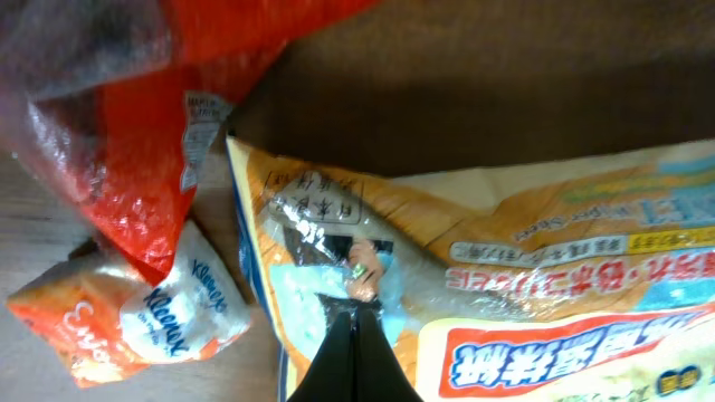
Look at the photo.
How far apart, point to point, are the surface at [360, 206] and the surface at [569, 184]? Answer: Roughly 2.6 in.
What's the distance to the surface at [446, 283] from the camera position? Answer: Roughly 4.1 in.
Guess how far the surface at [372, 113] is from the lens. Answer: Roughly 4.9 in.
Tell me the distance from the viewpoint to the surface at [646, 113]. Answer: Roughly 4.6 in.
